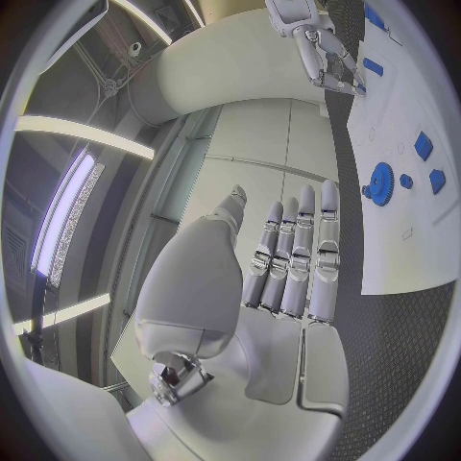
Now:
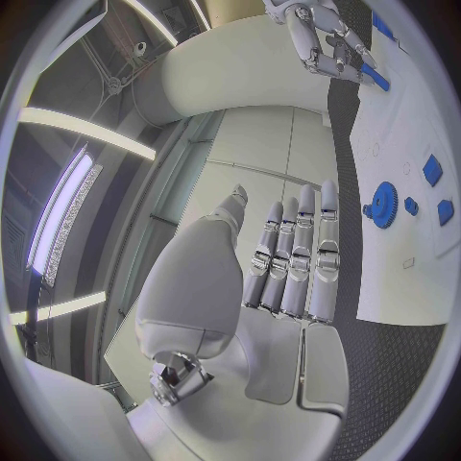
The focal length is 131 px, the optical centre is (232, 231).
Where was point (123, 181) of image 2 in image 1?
[123, 183]
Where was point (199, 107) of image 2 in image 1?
[196, 103]
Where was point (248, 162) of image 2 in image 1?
[247, 156]
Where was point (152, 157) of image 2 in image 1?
[150, 157]
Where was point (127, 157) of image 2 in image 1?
[125, 158]
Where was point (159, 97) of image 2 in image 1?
[156, 96]
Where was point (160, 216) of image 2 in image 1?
[161, 215]
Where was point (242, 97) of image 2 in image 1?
[239, 91]
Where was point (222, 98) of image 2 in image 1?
[218, 93]
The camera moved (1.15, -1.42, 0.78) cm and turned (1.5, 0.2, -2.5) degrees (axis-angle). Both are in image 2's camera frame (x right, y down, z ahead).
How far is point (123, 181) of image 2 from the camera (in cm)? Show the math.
Match in image 1: (123, 183)
Lens distortion: too large to triangulate
Estimated depth ≈ 128.5 cm
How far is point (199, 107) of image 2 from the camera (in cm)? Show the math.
Match in image 1: (196, 103)
Lens distortion: too large to triangulate
Estimated depth ≈ 133.9 cm
